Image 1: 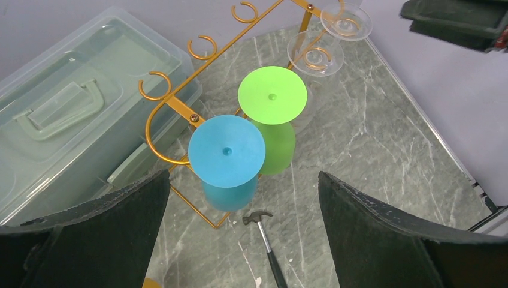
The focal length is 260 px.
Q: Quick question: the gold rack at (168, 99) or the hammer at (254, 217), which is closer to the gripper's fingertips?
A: The gold rack
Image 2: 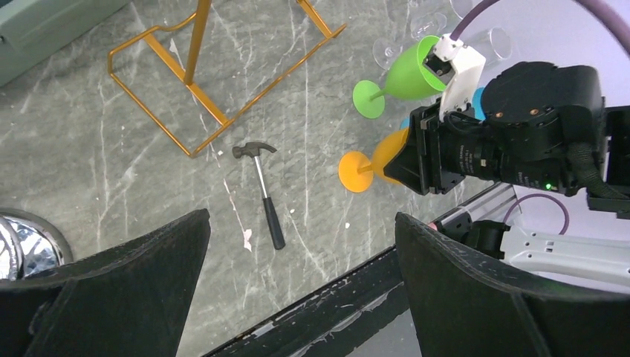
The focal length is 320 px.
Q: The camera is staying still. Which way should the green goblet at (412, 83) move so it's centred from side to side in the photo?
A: Left
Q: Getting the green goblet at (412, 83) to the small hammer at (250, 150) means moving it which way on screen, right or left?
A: Left
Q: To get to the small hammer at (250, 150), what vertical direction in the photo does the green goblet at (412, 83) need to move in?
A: Down
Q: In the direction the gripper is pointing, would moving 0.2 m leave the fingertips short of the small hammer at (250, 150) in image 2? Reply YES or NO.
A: YES
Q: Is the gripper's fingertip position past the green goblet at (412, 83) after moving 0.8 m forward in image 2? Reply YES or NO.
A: YES
